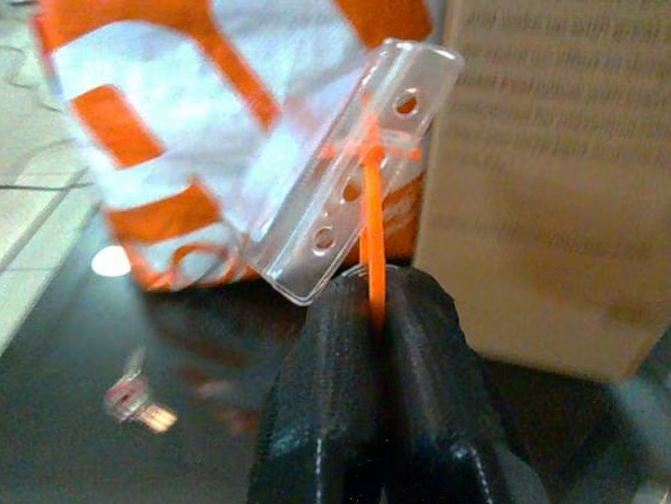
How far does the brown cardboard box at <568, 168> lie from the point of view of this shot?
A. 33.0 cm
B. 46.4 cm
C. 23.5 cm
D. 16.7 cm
C
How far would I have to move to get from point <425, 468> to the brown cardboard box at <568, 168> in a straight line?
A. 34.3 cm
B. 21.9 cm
B
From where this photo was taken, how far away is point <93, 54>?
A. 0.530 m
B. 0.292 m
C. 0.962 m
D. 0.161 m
B
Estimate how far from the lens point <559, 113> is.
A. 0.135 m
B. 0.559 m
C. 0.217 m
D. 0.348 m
C
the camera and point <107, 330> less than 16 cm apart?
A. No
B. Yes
A
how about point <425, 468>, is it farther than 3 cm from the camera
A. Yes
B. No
A
